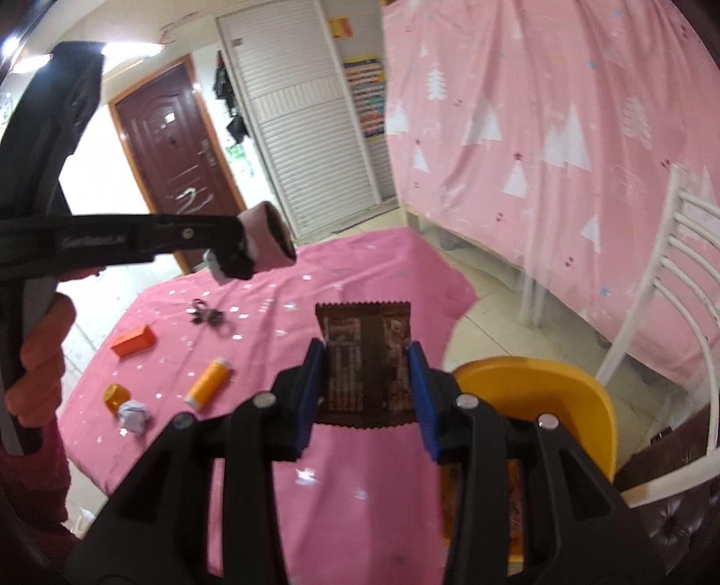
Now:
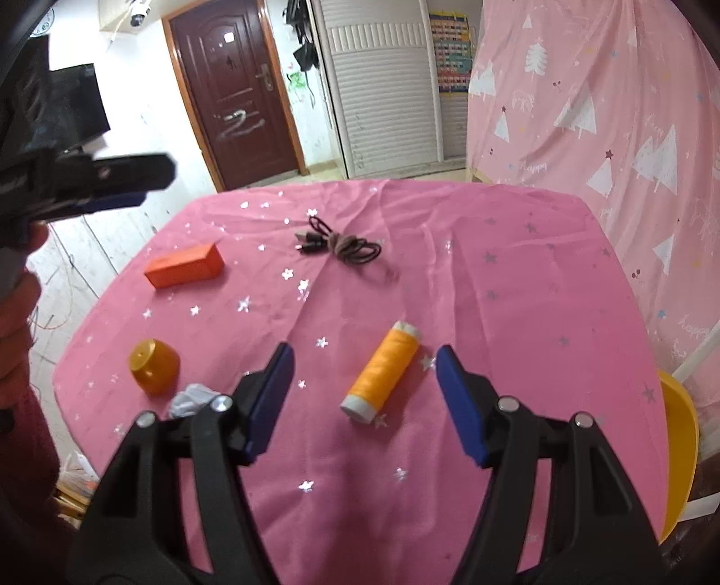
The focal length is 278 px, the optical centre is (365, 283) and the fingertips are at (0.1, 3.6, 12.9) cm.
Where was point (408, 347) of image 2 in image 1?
[218, 370]
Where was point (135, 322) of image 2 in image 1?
[108, 379]
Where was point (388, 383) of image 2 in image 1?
[205, 389]
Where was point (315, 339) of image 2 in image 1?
[188, 372]
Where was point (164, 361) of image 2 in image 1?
[122, 395]
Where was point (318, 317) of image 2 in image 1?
[193, 361]
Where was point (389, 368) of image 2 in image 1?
[206, 382]
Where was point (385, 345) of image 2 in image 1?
[207, 370]
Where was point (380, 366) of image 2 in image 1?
[201, 381]
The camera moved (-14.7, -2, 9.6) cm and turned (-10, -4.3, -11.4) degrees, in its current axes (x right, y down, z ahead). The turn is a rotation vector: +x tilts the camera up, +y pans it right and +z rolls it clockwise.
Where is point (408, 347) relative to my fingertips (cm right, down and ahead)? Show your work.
Match in image 1: (218, 370)
Lens distortion: too large to triangulate
Estimated depth ≈ 14.0 cm
Right of the camera = (x - centre x) · depth / focal length = (408 - 365) · 14.0 / 278 = 2.2 cm
Down from the camera = (y - centre y) · depth / focal length = (347 - 283) · 14.0 / 278 = 3.2 cm
From the fingertips = (right, down, depth) - fingertips = (2.2, 3.2, 14.0) - (0.1, 3.6, 12.9) = (2.1, -0.4, 1.1) cm
Between the fingers? maybe
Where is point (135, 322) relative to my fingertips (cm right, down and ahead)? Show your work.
Match in image 1: (108, 379)
Lens distortion: too large to triangulate
Estimated depth ≈ 20.2 cm
Right of the camera ≈ -22.8 cm
Down from the camera ≈ 3.8 cm
From the fingertips = (right, down, depth) - fingertips = (-22.8, 3.8, 20.2) - (0.1, 3.6, 12.9) = (-22.9, 0.2, 7.3) cm
Between the fingers? no
